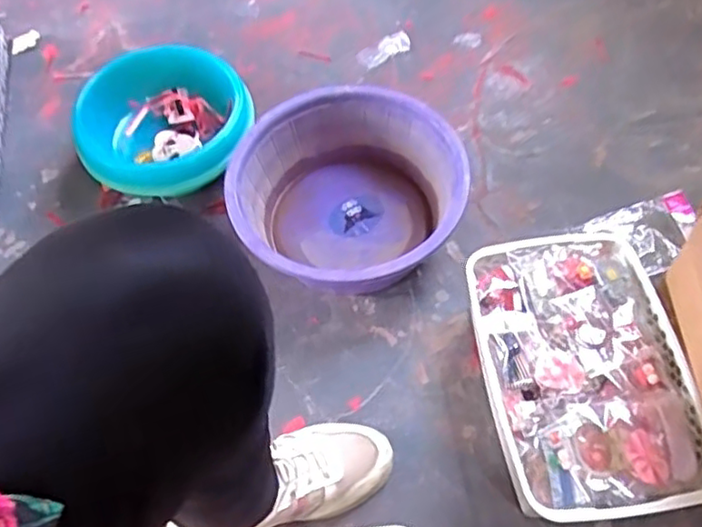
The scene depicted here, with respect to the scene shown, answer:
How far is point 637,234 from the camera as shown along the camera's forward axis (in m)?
0.858

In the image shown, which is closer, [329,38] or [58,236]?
[58,236]

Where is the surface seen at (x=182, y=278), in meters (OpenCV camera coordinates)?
(-0.087, 0.008, 0.338)

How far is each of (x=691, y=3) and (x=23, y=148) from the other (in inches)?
42.97

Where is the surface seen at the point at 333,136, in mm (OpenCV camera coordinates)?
(-24, -176, 910)

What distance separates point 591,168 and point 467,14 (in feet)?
1.168

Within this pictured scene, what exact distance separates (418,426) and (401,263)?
0.188 metres

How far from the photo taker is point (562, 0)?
3.639 feet

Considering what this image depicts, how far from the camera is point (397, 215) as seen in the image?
0.889m

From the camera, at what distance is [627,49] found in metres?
1.049

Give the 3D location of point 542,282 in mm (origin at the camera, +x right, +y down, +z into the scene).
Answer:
(211, 21, 724)

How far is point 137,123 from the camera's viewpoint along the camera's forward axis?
0.976 m

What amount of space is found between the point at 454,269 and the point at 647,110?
0.402 m

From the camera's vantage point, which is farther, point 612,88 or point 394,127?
point 612,88

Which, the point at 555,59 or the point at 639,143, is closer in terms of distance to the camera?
the point at 639,143

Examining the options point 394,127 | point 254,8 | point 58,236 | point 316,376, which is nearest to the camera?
point 58,236

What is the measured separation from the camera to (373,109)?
882 mm

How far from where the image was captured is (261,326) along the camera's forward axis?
36.8cm

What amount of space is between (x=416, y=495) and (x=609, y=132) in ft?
1.915

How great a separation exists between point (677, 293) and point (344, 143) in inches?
18.31

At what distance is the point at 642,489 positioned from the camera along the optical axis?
62.8cm

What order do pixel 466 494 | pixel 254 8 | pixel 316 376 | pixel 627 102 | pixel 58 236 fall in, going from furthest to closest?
1. pixel 254 8
2. pixel 627 102
3. pixel 316 376
4. pixel 466 494
5. pixel 58 236

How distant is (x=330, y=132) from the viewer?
905 millimetres
